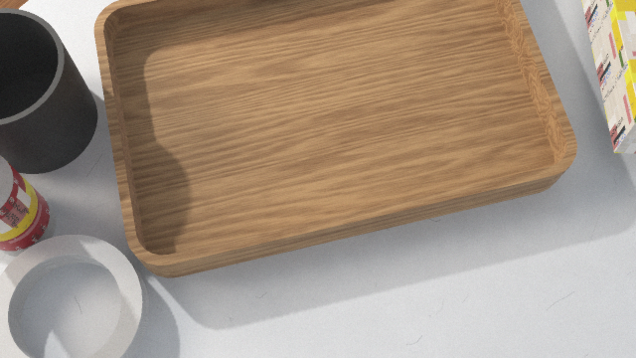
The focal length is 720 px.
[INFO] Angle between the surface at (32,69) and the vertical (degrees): 2
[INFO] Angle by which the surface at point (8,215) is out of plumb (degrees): 0
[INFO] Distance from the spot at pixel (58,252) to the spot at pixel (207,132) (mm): 139
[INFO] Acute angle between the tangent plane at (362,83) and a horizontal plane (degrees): 0
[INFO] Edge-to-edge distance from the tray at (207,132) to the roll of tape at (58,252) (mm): 6
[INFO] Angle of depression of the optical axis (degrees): 69
